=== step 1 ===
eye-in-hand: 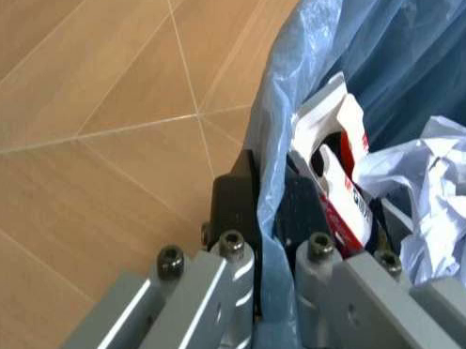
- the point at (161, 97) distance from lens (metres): 0.564
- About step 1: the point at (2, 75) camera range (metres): 0.509
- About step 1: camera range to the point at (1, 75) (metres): 0.509
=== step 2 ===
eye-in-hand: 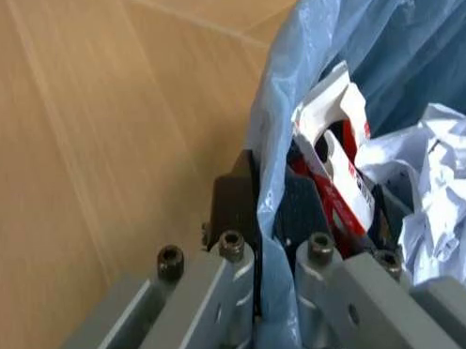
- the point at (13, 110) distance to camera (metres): 0.408
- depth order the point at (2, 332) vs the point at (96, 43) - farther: point at (96, 43)
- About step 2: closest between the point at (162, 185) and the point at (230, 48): point at (162, 185)
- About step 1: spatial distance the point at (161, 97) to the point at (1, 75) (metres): 0.263
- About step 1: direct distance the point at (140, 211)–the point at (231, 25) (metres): 0.380
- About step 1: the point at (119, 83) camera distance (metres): 0.556
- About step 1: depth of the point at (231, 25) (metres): 0.675
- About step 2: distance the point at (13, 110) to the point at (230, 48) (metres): 0.313
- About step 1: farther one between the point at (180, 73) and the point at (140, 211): point at (180, 73)
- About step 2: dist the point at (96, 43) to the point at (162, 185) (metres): 0.195
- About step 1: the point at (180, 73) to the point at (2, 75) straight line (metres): 0.300
